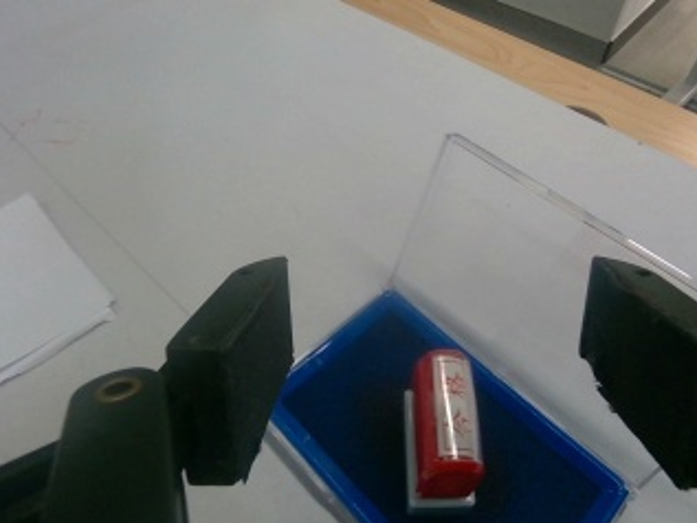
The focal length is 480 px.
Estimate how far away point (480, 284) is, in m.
0.260
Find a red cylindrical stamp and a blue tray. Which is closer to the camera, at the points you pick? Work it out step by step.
Red cylindrical stamp: at (449, 462), depth ≈ 14.3 cm
Blue tray: at (548, 486), depth ≈ 18.5 cm
Compare the depths: 14.3 < 18.5
Answer: red cylindrical stamp
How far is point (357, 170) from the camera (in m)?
0.311
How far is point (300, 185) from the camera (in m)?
0.300
